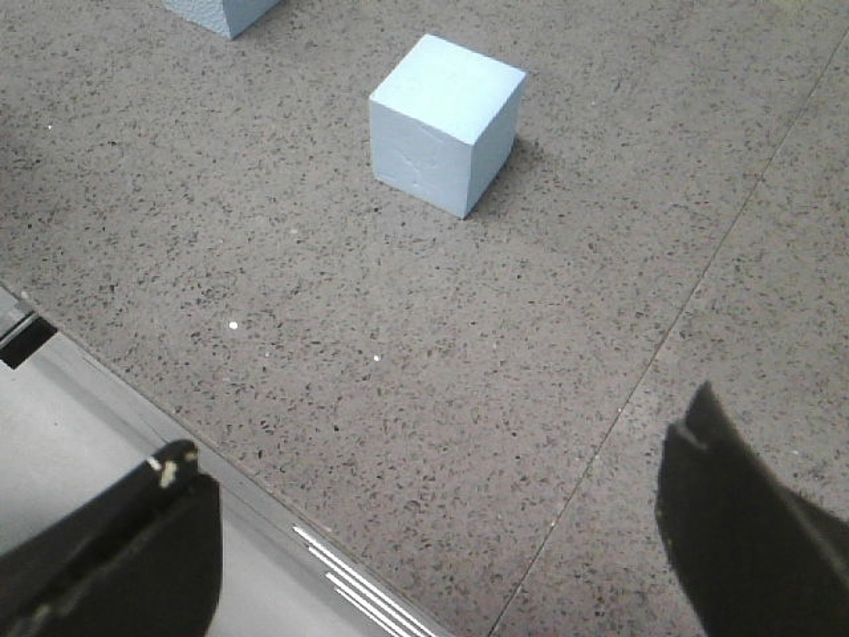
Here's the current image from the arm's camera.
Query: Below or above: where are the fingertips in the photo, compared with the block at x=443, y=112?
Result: below
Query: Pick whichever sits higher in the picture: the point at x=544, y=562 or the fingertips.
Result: the fingertips
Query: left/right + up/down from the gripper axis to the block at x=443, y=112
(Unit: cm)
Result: right 0.7 cm / up 4.6 cm
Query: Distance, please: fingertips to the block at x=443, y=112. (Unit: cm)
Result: 24.1 cm
